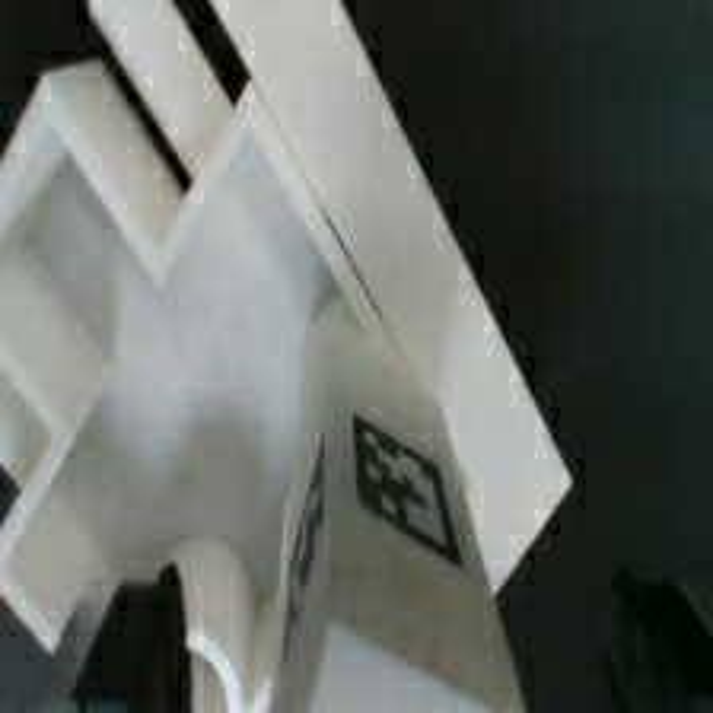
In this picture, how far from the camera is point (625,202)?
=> ~15.2 cm
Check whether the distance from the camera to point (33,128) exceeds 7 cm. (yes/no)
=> yes
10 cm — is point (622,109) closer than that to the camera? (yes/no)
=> no
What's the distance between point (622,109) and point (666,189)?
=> ~2.1 cm
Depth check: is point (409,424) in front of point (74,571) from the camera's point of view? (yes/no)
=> yes
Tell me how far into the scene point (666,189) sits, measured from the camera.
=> ~15.2 cm
